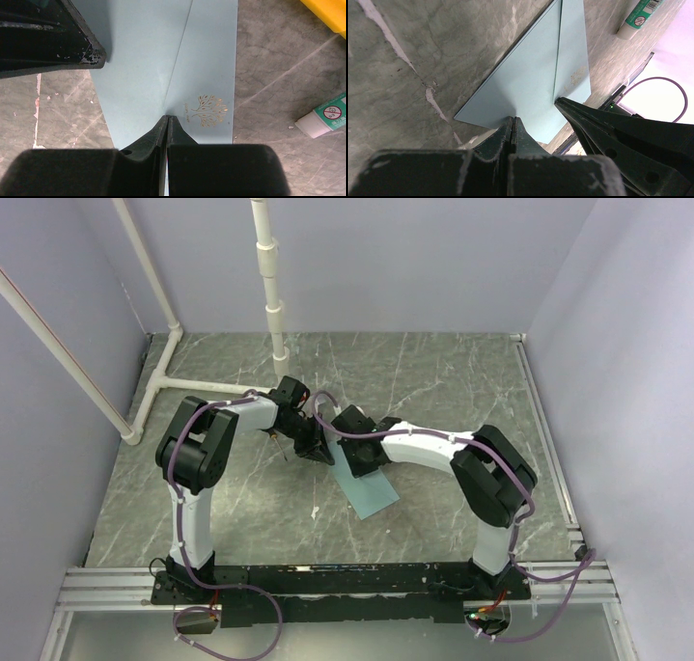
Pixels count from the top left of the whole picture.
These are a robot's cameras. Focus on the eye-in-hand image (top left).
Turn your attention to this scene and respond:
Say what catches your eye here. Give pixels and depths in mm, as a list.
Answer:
- glue stick (322, 116): 131 mm

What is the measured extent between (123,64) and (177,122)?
0.058 m

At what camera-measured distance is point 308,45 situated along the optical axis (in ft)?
0.407

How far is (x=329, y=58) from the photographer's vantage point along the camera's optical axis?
0.418 ft

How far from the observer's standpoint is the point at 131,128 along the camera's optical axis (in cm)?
15.9

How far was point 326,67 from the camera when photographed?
13.1 cm

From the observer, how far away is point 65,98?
0.148m

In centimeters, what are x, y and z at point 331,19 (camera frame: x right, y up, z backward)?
(9.1, 4.5, -10.3)

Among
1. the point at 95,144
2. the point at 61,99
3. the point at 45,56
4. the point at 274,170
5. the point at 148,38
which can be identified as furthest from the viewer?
the point at 95,144

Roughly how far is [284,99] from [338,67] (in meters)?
0.042

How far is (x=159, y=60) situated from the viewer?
0.130 meters

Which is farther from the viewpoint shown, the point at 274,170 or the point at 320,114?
the point at 320,114

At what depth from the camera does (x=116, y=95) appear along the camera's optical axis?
0.474 ft

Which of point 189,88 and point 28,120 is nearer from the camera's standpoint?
point 189,88

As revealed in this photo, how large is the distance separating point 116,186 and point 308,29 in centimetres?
14.7

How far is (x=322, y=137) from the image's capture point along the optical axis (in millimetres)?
159

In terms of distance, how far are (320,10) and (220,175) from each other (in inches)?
4.78

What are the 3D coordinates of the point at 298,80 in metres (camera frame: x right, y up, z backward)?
(0.095, 0.013, -0.136)
